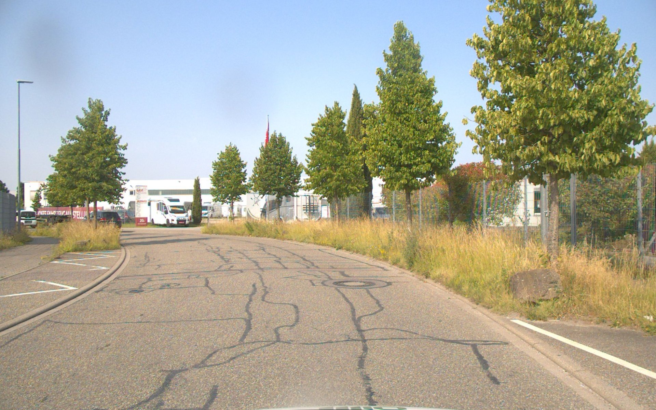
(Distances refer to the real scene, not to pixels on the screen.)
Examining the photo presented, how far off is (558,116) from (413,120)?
7433 mm

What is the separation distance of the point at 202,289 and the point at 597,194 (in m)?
10.7

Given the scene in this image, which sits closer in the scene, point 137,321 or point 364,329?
point 364,329

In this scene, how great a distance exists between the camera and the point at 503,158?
30.8 feet

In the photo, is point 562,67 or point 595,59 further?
point 595,59

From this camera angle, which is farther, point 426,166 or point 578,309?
point 426,166

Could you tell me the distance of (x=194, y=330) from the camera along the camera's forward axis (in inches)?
271

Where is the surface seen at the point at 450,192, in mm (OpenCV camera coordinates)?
(4279, -312, 20233)

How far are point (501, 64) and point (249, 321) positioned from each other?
525cm

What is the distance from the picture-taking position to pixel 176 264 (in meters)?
15.2

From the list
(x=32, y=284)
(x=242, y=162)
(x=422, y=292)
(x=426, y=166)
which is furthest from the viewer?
(x=242, y=162)

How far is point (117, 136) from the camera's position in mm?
22942

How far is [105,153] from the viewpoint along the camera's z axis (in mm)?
22464

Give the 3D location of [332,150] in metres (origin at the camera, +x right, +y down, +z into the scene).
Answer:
(-0.02, -2.13, 23.83)

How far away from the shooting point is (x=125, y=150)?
22.8 m

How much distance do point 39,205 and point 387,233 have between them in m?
63.0

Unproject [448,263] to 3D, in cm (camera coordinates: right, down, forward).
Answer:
(233, 119, 1119)

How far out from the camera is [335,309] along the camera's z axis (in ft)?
27.0

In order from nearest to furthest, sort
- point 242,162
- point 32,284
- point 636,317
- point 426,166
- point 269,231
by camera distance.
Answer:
point 636,317 → point 32,284 → point 426,166 → point 269,231 → point 242,162

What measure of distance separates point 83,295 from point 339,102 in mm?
16018

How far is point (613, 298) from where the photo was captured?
7.39 metres

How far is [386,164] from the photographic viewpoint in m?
16.9

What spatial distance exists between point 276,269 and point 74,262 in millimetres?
6400
